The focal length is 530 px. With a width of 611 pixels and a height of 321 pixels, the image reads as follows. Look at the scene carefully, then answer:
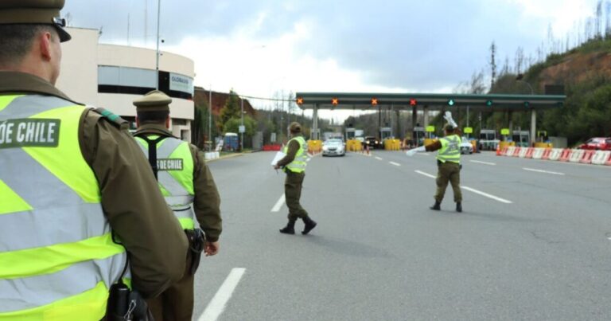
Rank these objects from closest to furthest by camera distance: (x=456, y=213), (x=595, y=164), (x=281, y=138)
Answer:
1. (x=456, y=213)
2. (x=595, y=164)
3. (x=281, y=138)

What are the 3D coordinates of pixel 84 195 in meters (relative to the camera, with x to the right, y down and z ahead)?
(-0.71, 0.11, 1.71)

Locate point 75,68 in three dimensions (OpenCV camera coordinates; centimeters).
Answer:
(-1560, -620, 3606)

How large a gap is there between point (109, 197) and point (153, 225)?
0.60 ft

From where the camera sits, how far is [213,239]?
11.6 ft

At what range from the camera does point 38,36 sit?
1790mm

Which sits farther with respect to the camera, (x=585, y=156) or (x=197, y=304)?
(x=585, y=156)

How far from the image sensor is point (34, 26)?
1773mm

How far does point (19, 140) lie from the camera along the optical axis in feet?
5.49

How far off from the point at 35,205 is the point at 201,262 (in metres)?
5.09

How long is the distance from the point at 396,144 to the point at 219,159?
25.9m

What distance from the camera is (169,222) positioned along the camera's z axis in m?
1.94

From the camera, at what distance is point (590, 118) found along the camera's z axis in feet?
210

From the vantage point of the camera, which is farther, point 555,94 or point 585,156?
point 555,94

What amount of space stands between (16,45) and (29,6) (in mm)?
134

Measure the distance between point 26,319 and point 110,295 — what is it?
28cm

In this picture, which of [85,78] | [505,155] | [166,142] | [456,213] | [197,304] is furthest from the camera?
[505,155]

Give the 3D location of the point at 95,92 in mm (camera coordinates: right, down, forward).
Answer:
(-14587, -4688, 36906)

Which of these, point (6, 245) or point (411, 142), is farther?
point (411, 142)

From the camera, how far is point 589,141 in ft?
161

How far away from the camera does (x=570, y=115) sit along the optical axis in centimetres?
7081

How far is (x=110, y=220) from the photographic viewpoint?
1772 mm

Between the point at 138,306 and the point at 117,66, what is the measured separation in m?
42.5
